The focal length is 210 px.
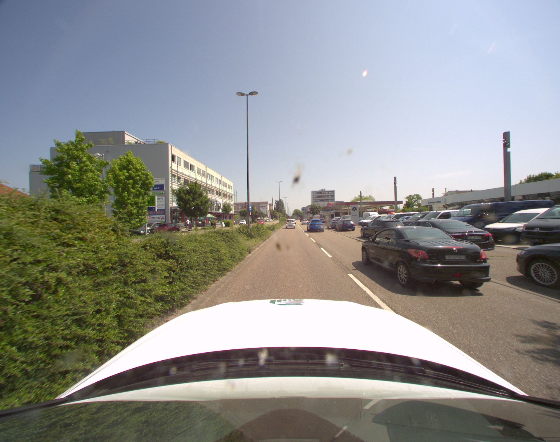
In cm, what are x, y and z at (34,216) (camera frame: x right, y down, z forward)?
(-205, -3, 172)

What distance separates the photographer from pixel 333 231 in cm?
2794

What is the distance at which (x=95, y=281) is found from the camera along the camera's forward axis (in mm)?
2121

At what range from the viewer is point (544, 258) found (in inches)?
187

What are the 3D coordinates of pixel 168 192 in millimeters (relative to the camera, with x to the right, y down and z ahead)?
(-18945, -4428, 34479)

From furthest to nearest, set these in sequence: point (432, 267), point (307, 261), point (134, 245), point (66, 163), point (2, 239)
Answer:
point (66, 163)
point (307, 261)
point (432, 267)
point (134, 245)
point (2, 239)

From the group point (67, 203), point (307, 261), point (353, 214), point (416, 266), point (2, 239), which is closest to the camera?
point (2, 239)

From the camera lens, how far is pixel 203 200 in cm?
3068

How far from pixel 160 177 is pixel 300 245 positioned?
31.4m

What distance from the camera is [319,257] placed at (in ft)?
28.4

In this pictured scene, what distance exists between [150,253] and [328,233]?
21586 mm

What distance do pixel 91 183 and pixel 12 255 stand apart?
16882 mm

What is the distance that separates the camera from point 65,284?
1.80 meters

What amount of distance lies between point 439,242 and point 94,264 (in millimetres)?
5552

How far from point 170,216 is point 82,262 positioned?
36.9 metres

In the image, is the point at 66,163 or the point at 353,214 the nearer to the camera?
the point at 66,163

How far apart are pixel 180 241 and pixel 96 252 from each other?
1540 millimetres

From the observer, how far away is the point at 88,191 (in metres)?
14.5

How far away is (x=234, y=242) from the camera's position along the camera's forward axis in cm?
681

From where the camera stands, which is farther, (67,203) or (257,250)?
(257,250)

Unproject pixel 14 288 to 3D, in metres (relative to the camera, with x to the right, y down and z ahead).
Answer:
(-1.87, 0.47, 1.45)

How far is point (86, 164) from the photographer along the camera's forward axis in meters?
13.8

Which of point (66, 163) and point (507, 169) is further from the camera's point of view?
point (507, 169)
